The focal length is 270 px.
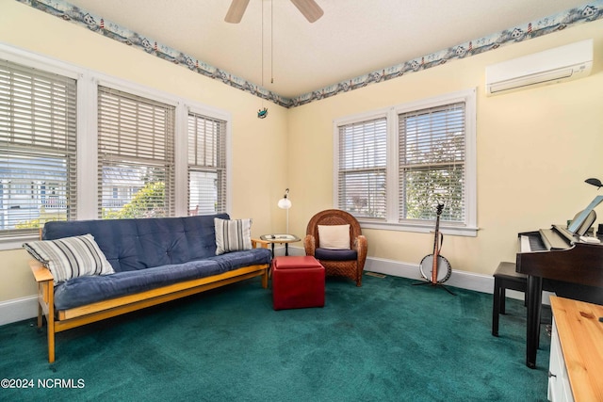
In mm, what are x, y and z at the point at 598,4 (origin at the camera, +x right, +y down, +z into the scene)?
(2768, -1834, 2498)

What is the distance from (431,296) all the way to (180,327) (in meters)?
2.61

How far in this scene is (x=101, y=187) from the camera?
9.27 feet

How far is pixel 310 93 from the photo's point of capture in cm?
465

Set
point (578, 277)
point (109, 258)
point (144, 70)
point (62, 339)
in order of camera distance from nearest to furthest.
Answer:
point (578, 277), point (62, 339), point (109, 258), point (144, 70)

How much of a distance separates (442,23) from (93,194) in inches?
158

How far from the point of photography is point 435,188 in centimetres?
347

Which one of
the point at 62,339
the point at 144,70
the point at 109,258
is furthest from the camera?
the point at 144,70

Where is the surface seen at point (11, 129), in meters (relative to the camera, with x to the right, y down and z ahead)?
(-2.50, -0.62, 2.32)

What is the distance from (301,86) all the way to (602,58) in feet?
11.2

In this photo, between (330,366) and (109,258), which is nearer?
(330,366)

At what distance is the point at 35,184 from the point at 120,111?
42.0 inches

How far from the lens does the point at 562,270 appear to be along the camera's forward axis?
1.60 meters

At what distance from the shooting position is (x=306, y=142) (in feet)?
15.6

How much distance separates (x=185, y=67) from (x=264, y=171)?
6.08 ft

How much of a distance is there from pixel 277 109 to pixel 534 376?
4525mm

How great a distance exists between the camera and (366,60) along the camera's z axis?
3594 mm

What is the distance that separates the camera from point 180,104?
11.2ft

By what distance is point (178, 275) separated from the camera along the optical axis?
2375 millimetres

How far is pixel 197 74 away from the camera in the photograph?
361 cm

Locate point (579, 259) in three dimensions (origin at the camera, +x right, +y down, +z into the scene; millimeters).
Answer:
(1620, 340, 1561)

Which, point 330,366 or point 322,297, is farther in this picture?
point 322,297

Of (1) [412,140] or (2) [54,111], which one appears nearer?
(2) [54,111]
